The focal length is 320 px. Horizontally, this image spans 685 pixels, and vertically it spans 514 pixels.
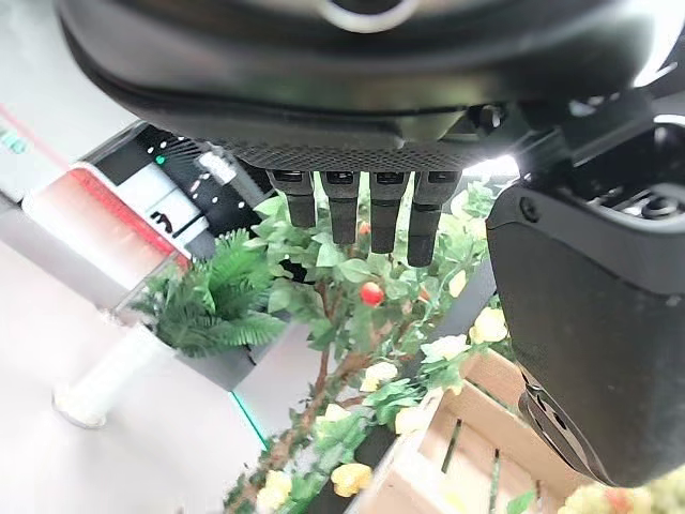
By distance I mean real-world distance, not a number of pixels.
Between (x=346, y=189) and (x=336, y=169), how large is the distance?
47 mm

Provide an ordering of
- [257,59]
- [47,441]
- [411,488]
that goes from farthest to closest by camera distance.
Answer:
[47,441]
[411,488]
[257,59]

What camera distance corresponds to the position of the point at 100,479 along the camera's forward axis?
1.14m

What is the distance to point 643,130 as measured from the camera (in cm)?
4.9

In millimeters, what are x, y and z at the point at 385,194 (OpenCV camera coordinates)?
(13, -34, 143)

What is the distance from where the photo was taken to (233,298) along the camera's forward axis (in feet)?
4.40

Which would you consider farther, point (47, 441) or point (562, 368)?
point (47, 441)

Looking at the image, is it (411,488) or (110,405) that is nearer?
(411,488)

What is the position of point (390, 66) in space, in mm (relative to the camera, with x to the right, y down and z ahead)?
(4, -27, 44)

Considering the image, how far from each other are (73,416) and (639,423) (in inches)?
71.40

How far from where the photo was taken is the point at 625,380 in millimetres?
66

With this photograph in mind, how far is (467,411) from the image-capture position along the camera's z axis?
0.55 m

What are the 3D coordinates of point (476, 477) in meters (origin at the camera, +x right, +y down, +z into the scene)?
(0.163, 0.282, 0.445)

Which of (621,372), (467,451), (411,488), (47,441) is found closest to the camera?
(621,372)

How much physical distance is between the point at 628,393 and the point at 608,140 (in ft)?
0.17

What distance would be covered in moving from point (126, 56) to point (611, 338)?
9.2 centimetres

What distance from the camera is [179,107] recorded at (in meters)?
0.05

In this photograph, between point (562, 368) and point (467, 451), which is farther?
point (467, 451)

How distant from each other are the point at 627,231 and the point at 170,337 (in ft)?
5.28

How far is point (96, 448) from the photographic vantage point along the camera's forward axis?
125.3 cm

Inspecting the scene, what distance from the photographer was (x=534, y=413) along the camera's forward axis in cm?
10.4

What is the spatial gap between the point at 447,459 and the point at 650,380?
46.2 centimetres

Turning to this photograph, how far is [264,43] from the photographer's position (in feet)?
0.14
